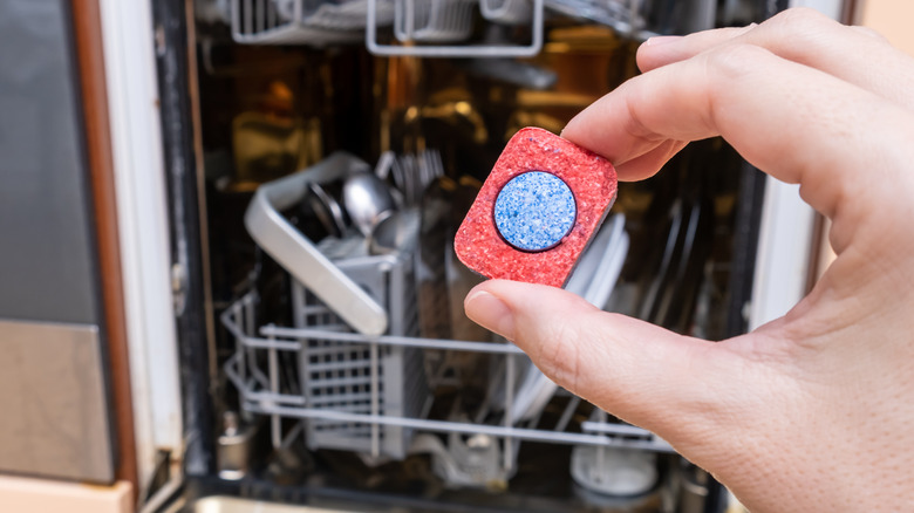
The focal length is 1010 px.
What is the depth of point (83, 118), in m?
0.660
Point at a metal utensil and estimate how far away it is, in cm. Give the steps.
Location: (367, 200)
Edge pixels: (363, 172), (369, 236)
Size in pixels = √((369 − 363)² + (236 − 172)²) = 64 px
Real size ≈ 5.0 cm
Depth = focal length × real size / size in pixels = 1010 × 5.0 / 64 = 78.9 cm
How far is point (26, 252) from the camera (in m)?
0.678
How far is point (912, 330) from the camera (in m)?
0.385
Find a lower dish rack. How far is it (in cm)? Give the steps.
Location: (404, 376)
Edge pixels: (222, 320), (672, 450)
Size in pixels = √((672 − 222)² + (450 − 320)²) = 468 px
Real size ≈ 34.6 cm
Depth = focal length × real size / size in pixels = 1010 × 34.6 / 468 = 74.7 cm
